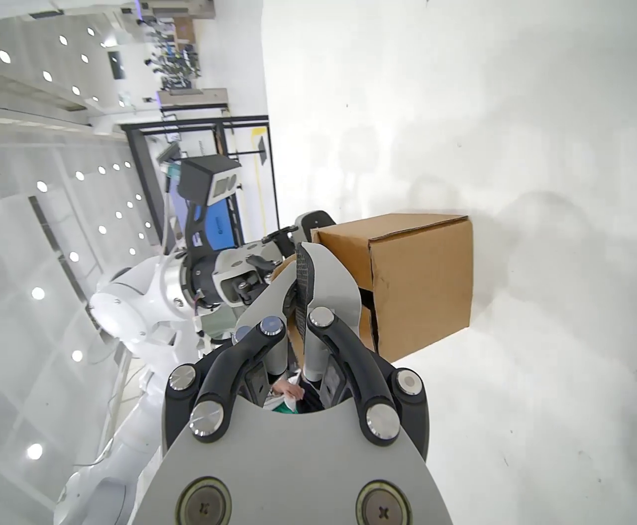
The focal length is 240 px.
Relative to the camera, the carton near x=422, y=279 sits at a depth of 0.14 m.
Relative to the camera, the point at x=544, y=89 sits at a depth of 0.10 m.
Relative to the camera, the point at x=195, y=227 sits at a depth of 0.25 m.
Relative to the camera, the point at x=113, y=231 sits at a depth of 5.14 m.
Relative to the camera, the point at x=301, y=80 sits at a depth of 0.31 m.
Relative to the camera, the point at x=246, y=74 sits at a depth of 2.62 m.
